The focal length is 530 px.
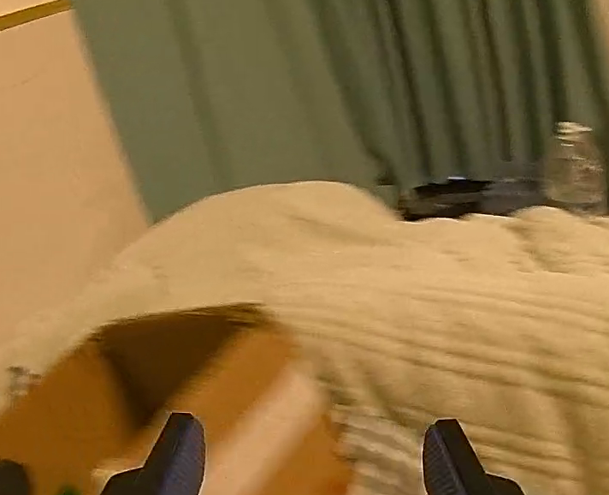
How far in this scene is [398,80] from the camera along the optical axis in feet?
7.069

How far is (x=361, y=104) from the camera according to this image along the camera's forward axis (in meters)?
1.894

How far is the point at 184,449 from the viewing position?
0.325ft

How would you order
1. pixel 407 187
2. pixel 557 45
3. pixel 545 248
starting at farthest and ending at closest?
pixel 407 187 > pixel 557 45 > pixel 545 248

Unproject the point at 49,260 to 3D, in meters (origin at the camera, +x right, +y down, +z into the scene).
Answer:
(-0.418, 0.016, 0.788)

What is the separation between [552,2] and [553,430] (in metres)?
1.930

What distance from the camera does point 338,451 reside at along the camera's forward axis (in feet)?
1.022

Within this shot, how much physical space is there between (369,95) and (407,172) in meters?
0.420

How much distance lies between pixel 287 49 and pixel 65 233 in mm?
931

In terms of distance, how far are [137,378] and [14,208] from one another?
0.503m

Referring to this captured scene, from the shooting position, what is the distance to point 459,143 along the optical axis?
2238mm

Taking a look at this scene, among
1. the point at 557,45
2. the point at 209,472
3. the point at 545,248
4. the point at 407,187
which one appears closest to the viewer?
the point at 209,472

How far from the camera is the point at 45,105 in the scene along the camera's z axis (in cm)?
77.8

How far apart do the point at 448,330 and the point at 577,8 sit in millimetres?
1890

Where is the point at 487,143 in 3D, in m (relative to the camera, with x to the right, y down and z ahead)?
(0.795, -0.465, 2.176)

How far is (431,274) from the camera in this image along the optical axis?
1.497 feet

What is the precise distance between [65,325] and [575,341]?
24.20 inches

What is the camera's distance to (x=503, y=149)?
2.168 meters

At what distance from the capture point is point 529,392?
0.350 meters

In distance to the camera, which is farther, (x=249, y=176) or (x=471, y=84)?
(x=471, y=84)

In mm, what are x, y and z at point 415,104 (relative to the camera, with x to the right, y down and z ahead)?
(478, -630, 2201)

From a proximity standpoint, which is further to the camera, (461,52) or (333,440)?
(461,52)

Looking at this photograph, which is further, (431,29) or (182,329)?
(431,29)
